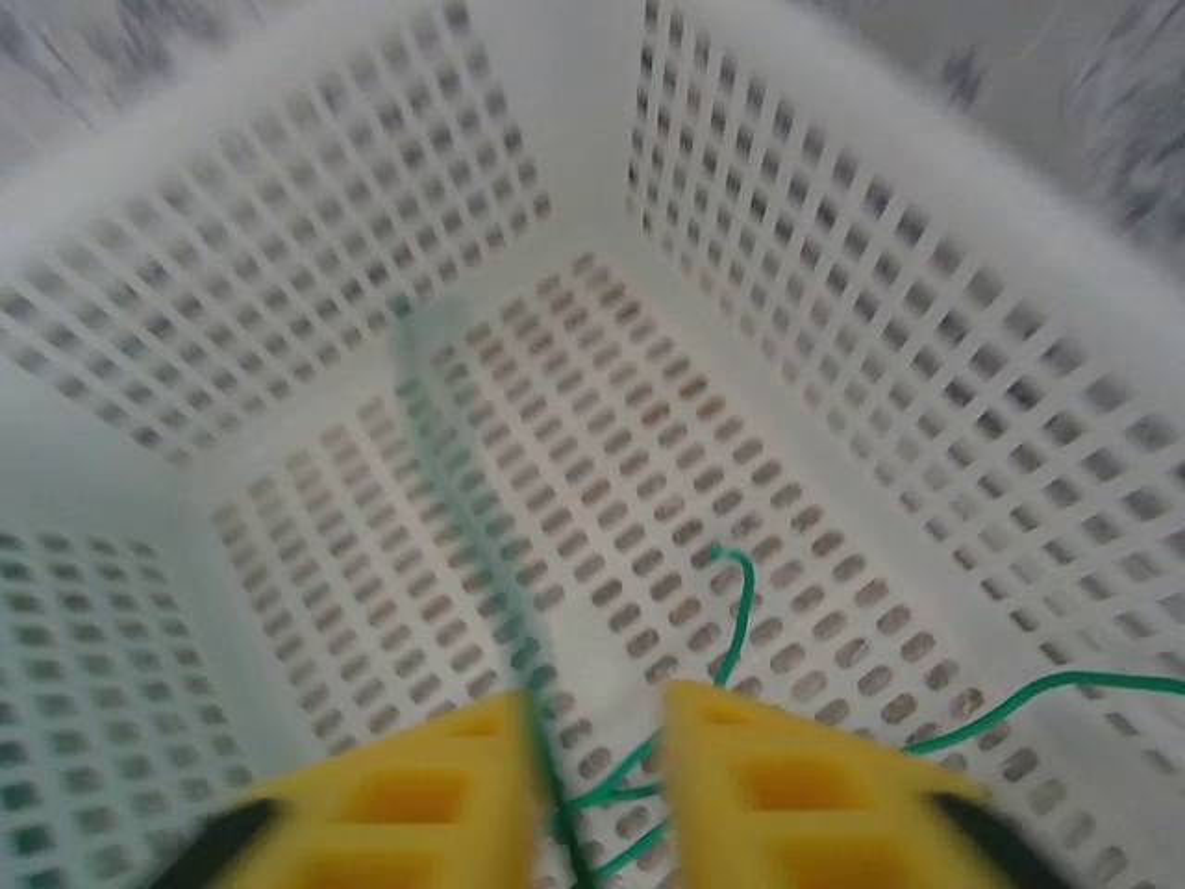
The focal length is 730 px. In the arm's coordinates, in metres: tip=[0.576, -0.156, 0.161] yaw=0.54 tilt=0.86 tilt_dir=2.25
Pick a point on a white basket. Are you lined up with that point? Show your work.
White basket: pixel (834, 278)
Going straight down, the gripper lands at: (676, 739)
Error right in the image ≈ 0.053 m
Error up in the image ≈ 0.109 m
Image right, in the arm's axes = (cos(yaw), sin(yaw)) = (cos(0.54), sin(0.54)) = (0.858, 0.514)
Image up, in the arm's axes = (-sin(yaw), cos(yaw)) = (-0.514, 0.858)
Move = error right × image right + error up × image up = 0.053 × (0.858, 0.514) + 0.109 × (-0.514, 0.858) = (-0.011, 0.121) m
New position = tip + move = (0.576, -0.156) + (-0.011, 0.121) = (0.565, -0.035) m
Distance to move = √((-0.011)² + 0.121²) = 0.121 m
Lined up (within 0.02 m)? 0.121 ≥ 0.02, so no
